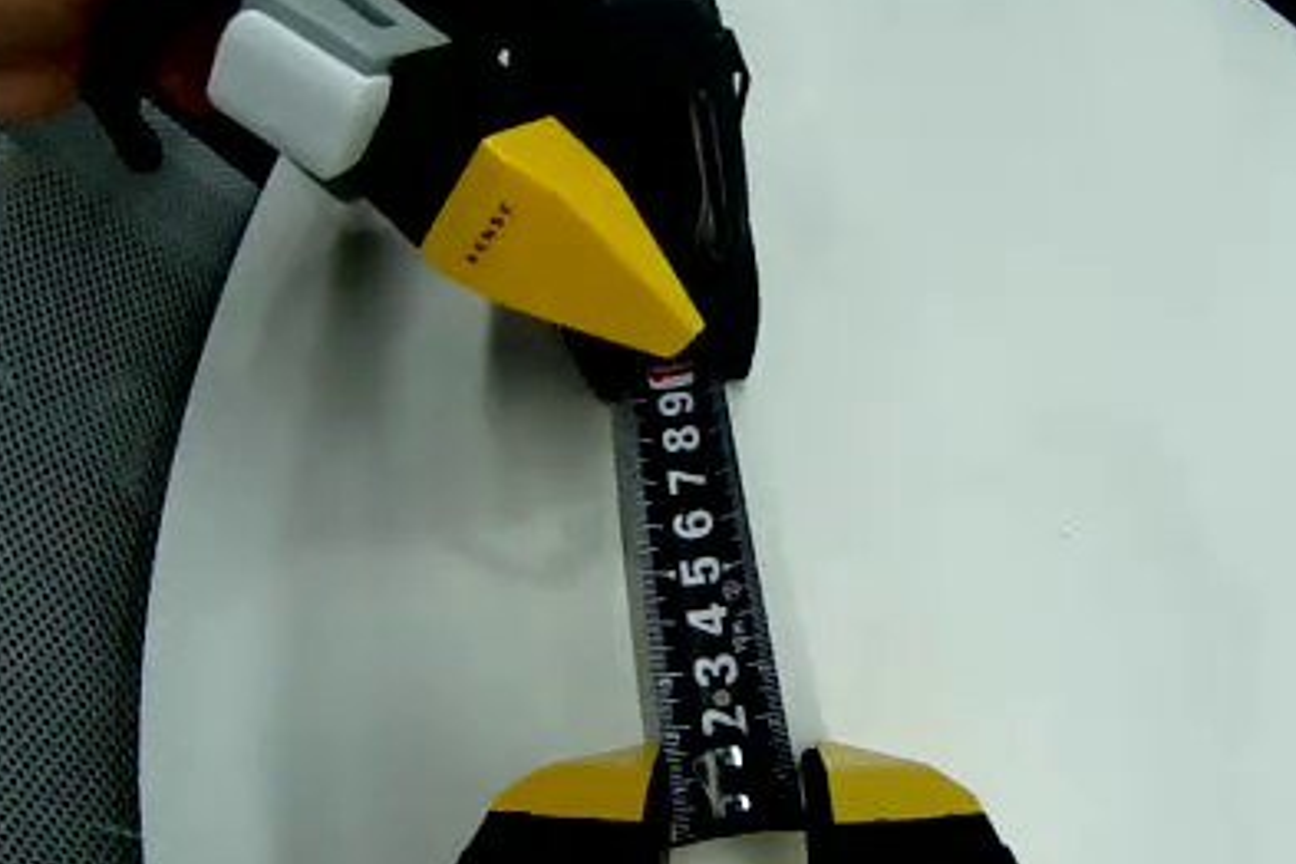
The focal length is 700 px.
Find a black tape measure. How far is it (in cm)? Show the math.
Location: (707, 657)
Endpoints: (639, 610), (759, 590)
Size in the image = √((759 - 639)² + (610 - 590)²) = 122 px
Real size ≈ 2.3 cm
Distance = focal length · real size / size in the image = 700 · 2.3 / 122 = 13.2 cm
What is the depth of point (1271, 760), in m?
0.11
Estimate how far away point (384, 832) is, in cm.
11.9
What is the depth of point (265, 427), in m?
0.17
